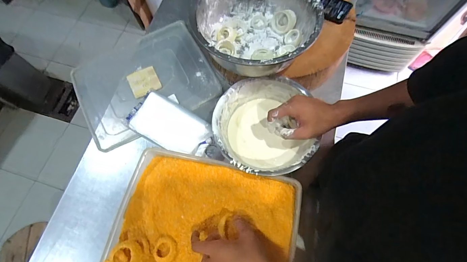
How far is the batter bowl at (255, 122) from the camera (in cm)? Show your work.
Opposite edges: (213, 137), (320, 137)
Real size ≈ 25.4 cm
Size in the image = 320 − 213 = 107 px
Focal length ≈ 250 px
Distance from the camera = focal length × real size / size in the image = 250 × 25.4 / 107 = 59.3 cm
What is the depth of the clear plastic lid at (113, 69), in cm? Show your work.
Opposite edges: (80, 106), (210, 65)
Real size ≈ 38.0 cm
Size in the image = √((210 − 80)² + (106 − 65)²) = 136 px
Distance from the camera = focal length × real size / size in the image = 250 × 38.0 / 136 = 69.9 cm
